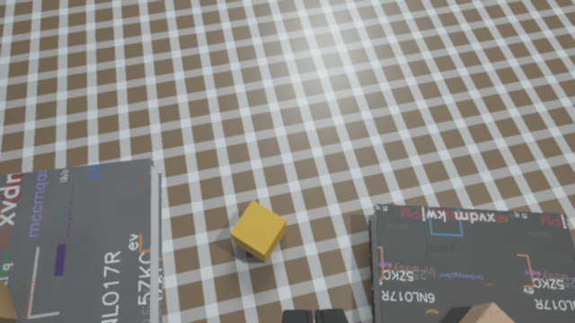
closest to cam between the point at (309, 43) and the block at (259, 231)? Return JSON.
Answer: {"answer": "block at (259, 231)"}
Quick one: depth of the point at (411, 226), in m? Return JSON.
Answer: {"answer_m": 0.245}
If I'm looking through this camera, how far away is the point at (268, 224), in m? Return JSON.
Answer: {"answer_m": 0.242}
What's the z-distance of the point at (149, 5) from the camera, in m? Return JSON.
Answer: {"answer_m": 0.356}
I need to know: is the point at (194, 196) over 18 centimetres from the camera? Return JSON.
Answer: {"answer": true}
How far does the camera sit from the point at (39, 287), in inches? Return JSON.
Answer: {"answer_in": 8.8}
